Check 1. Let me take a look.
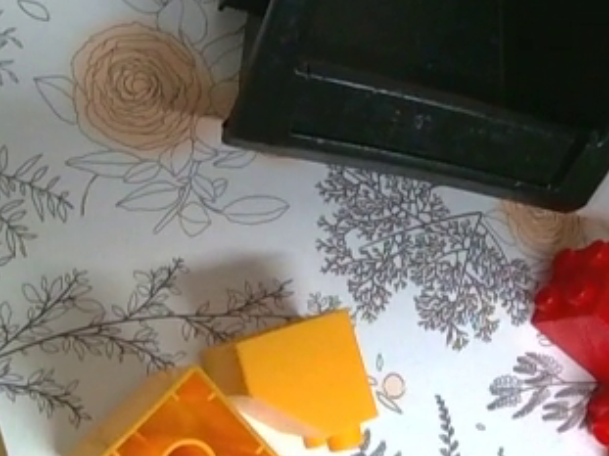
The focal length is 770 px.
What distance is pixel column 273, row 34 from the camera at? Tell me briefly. Looks like 18.2 cm.
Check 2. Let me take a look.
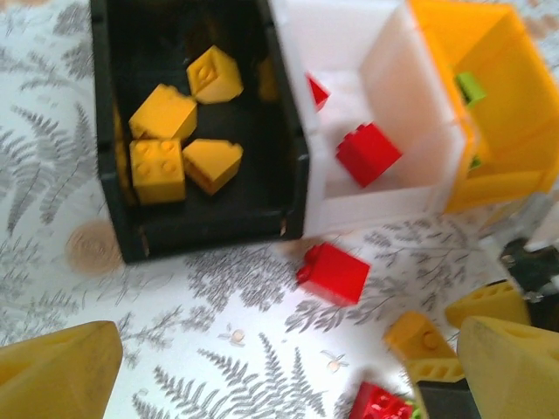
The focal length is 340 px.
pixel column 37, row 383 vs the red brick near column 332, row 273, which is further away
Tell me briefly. the red brick near column 332, row 273
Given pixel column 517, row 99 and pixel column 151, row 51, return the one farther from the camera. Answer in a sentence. That's pixel column 517, row 99.
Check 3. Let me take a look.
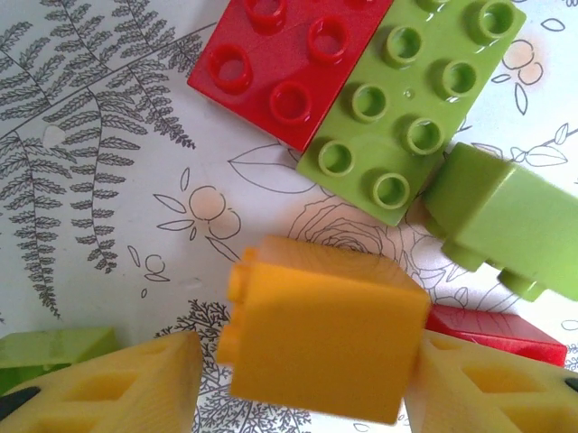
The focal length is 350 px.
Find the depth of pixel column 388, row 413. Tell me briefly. Roughly 7.7 cm.
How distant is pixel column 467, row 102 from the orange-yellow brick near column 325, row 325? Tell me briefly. Approximately 6.7 cm.
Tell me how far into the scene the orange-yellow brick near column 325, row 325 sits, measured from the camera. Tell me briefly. Roughly 7.4 cm from the viewpoint.
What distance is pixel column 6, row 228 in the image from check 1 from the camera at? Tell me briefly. Around 20.3 cm.
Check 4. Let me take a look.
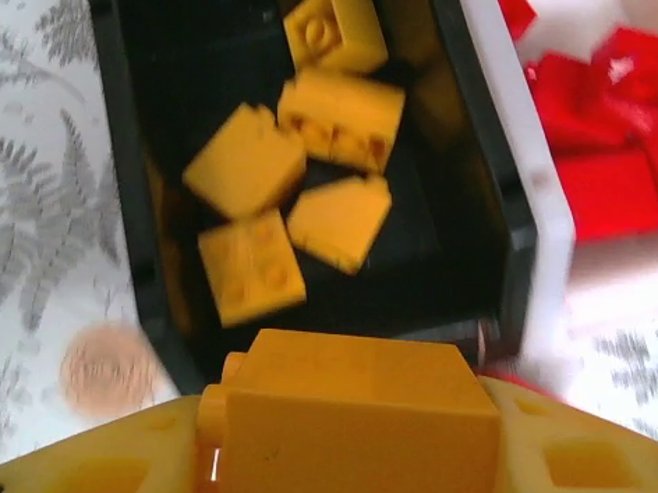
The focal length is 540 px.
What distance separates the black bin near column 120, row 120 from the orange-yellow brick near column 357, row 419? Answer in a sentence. My estimate is 13.3 cm.
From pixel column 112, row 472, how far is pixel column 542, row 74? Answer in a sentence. That's roughly 20.9 cm.
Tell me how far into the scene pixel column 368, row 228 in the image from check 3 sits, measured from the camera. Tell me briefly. Depth: 10.4 cm.
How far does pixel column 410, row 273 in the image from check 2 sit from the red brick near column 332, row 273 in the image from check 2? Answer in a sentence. It's about 9.0 cm.
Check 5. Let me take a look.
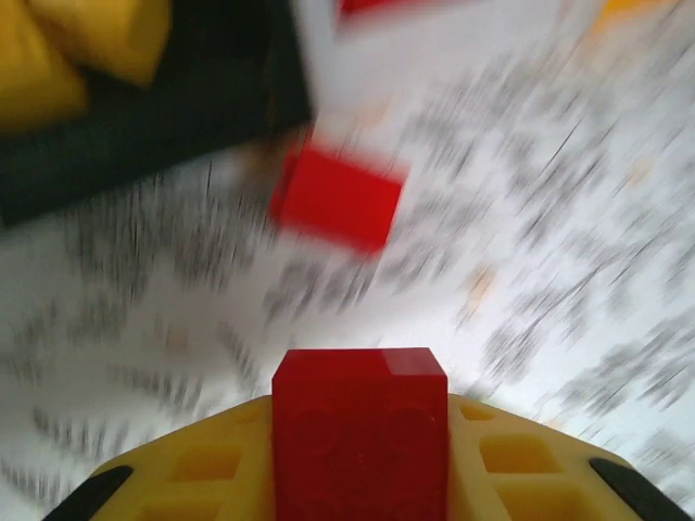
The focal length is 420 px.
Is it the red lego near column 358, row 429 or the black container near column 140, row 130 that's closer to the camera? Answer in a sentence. That's the red lego.
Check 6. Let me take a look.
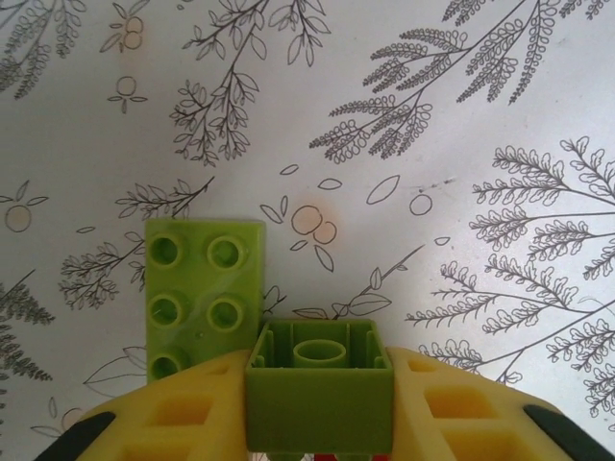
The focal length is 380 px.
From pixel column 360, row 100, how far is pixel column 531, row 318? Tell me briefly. ~7.8 cm
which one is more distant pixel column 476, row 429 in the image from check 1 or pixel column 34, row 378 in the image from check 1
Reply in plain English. Looks like pixel column 476, row 429 in the image from check 1.
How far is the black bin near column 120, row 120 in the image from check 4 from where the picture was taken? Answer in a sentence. The camera is 16.6 cm from the black bin near column 120, row 120 in the image from check 4.
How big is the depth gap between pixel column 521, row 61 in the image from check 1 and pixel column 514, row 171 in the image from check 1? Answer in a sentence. It's 4.0 cm deeper.
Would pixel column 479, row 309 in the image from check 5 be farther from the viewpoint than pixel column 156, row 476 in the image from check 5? Yes.
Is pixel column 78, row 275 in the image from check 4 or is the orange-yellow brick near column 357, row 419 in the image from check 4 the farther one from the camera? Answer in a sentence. Pixel column 78, row 275 in the image from check 4 is the more distant one.
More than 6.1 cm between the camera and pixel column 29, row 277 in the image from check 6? Yes.
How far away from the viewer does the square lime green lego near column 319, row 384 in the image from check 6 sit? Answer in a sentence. It's 7.7 cm away.
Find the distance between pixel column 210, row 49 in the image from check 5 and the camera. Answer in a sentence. It's roughly 17.2 cm from the lens.
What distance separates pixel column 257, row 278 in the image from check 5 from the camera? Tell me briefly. Approximately 17.1 cm.
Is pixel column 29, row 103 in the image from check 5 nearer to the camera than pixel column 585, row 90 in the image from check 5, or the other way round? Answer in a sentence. The closer one is pixel column 29, row 103 in the image from check 5.
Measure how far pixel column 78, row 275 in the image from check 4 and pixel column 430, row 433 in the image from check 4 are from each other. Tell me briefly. Looks like 20.6 cm.
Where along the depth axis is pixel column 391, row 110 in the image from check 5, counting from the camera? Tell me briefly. Depth: 18.6 cm.
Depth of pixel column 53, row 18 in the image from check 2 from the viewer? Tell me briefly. Approximately 29.1 cm.
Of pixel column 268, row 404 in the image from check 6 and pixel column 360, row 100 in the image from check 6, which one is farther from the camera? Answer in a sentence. I think pixel column 360, row 100 in the image from check 6.
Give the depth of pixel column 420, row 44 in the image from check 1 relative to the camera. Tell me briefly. Close to 26.3 cm.
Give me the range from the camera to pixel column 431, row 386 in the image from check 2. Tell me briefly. Approximately 18.3 cm.
